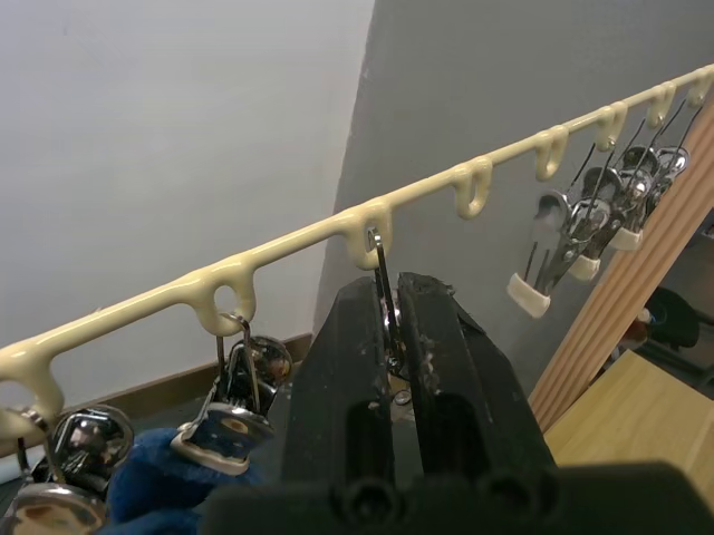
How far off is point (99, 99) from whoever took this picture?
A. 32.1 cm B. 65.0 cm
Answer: B.
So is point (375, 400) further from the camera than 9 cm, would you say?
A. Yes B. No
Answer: B.
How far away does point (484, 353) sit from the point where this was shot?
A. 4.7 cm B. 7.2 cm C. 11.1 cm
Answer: B.
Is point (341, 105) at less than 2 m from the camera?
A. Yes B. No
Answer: A.
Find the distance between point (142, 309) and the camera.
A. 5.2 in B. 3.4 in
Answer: B.
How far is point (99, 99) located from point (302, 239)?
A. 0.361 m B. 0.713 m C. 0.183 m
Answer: B.
